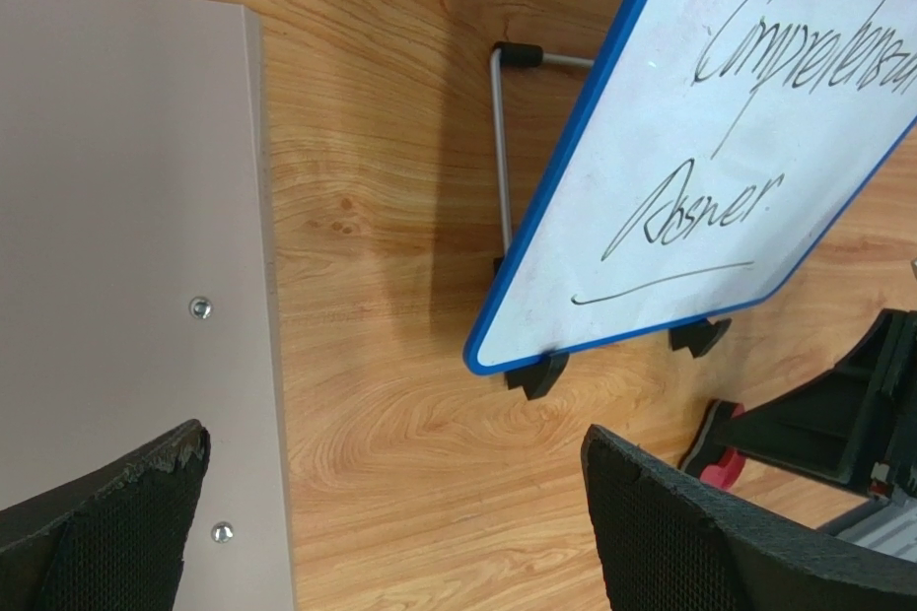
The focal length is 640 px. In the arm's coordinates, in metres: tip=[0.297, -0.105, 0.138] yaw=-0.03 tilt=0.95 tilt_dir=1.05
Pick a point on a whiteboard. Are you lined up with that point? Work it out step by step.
Whiteboard: at (756, 94)
Going straight down, the gripper lands at: (229, 383)
Gap right in the image: about 0.193 m
Gap up in the image: about 0.119 m
Image right, in the arm's axes = (cos(yaw), sin(yaw)) = (cos(-0.03), sin(-0.03)) = (1.000, -0.030)
Image up, in the arm's axes = (-sin(yaw), cos(yaw)) = (0.030, 1.000)
Move = gap right * image right + gap up * image up = 0.193 * (1.000, -0.030) + 0.119 * (0.030, 1.000) = (0.197, 0.113) m
Goal = tip + move = (0.297, -0.105) + (0.197, 0.113) = (0.494, 0.008) m
Distance to move = sqrt(0.197^2 + 0.113^2) = 0.227 m
Lined up (within 0.02 m)? 0.227 >= 0.02, so no
